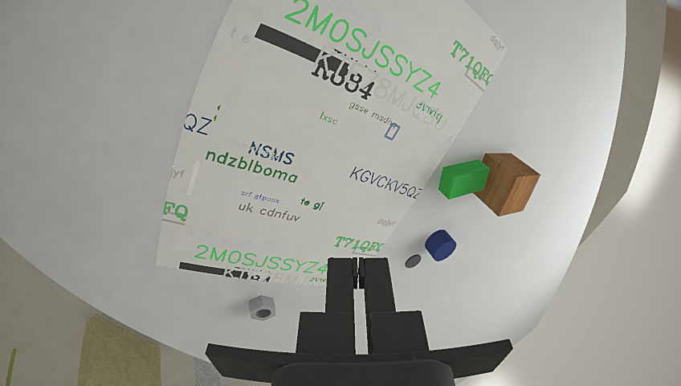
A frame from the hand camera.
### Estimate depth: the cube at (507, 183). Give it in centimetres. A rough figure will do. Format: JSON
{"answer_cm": 25}

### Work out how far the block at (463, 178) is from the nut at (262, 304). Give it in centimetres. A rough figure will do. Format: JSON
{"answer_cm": 23}

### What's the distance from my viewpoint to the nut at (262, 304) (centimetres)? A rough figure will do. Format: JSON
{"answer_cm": 27}

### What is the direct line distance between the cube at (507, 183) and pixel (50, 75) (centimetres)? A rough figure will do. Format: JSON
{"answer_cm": 38}

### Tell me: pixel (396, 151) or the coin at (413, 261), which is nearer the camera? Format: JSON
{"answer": "pixel (396, 151)"}

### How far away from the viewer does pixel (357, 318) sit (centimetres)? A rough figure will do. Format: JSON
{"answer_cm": 38}

